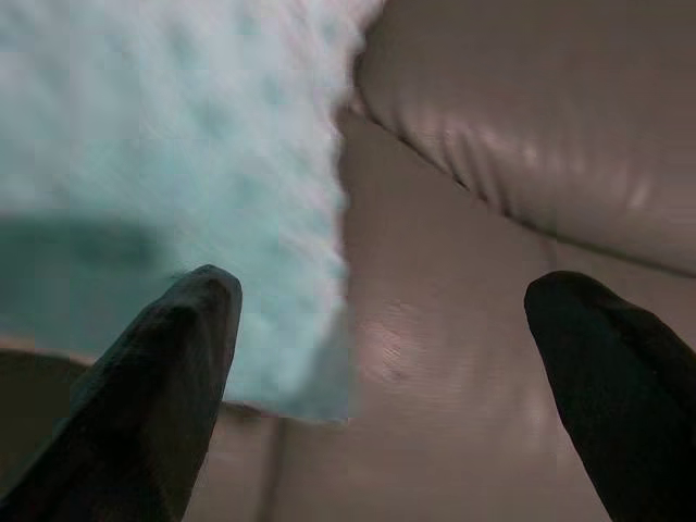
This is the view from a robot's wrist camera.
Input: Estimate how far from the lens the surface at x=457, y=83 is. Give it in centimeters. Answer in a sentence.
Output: In this image, the depth of the surface at x=457, y=83 is roughly 29.3 cm.
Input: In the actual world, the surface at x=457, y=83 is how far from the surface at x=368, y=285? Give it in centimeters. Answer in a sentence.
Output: The surface at x=457, y=83 and the surface at x=368, y=285 are 15.0 cm apart.
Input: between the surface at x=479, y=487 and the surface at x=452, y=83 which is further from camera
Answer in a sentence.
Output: Measured from the camera, the farther of the surface at x=479, y=487 and the surface at x=452, y=83 is the surface at x=452, y=83.
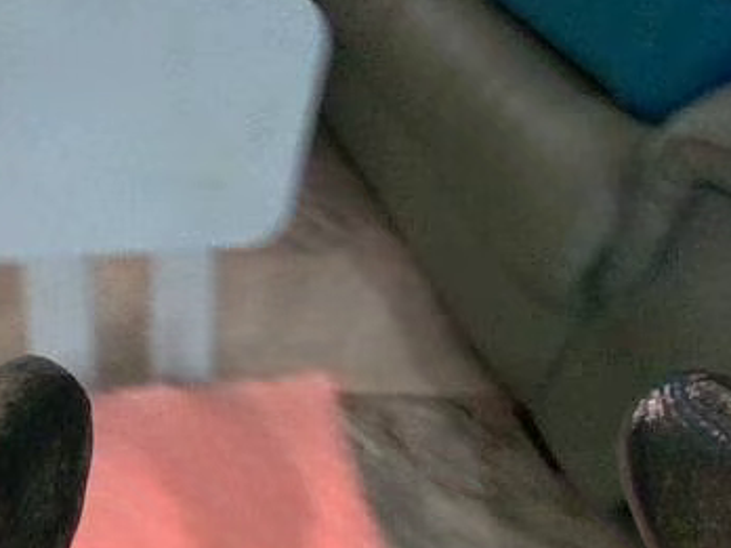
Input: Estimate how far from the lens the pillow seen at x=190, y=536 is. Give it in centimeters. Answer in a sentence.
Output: In this image, the depth of the pillow seen at x=190, y=536 is roughly 52.5 cm.
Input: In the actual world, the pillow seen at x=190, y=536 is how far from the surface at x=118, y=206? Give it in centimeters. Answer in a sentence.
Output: The pillow seen at x=190, y=536 and the surface at x=118, y=206 are 22.6 cm apart.
